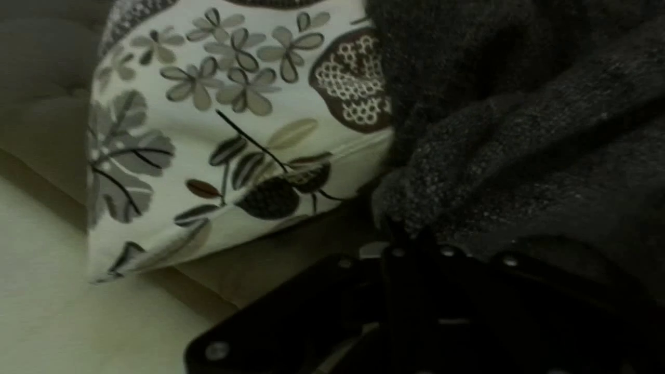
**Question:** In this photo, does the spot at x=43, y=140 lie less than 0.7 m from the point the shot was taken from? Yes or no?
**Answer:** yes

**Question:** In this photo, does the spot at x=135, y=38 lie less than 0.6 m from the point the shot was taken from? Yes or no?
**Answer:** yes

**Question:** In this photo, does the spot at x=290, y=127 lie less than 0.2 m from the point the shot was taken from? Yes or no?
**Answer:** no

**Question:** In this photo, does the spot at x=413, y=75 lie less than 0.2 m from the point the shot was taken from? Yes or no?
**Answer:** no

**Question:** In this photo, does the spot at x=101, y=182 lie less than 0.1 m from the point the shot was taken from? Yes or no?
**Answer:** no

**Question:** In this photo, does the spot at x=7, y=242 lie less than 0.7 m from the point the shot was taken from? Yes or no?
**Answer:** yes

